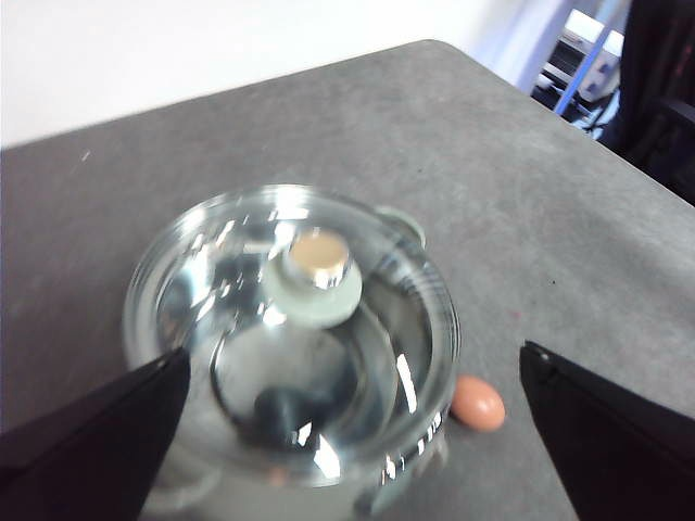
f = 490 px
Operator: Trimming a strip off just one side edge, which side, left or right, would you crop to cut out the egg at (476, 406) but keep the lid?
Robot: Right
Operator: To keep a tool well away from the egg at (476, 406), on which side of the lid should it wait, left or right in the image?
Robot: Left
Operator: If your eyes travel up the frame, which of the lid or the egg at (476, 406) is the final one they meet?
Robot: The lid
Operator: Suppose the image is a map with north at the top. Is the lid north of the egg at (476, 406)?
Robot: Yes
